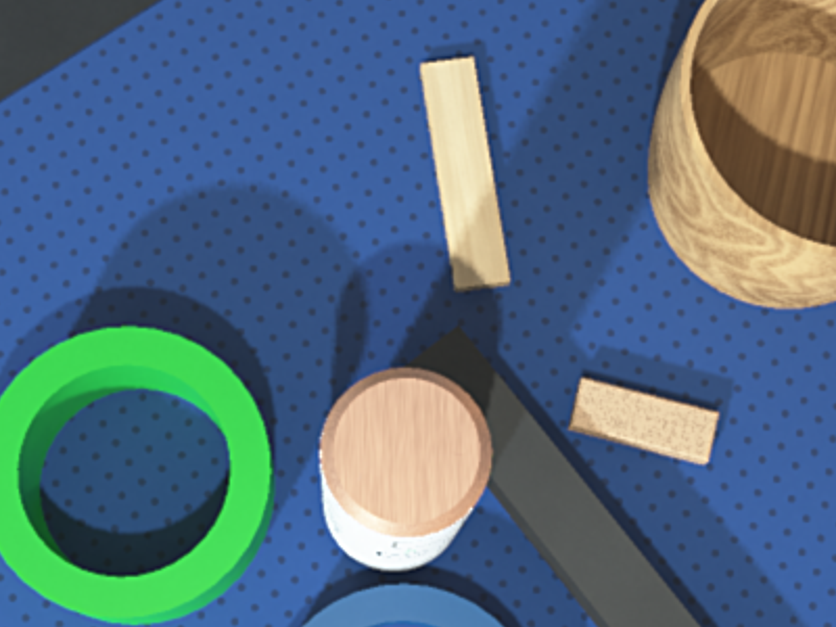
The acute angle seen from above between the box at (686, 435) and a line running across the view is 14°.
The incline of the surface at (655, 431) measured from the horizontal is 1°.
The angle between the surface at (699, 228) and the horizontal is 88°.
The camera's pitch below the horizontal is 77°.
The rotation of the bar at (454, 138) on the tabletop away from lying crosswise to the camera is 82°.
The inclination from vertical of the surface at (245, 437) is 90°.
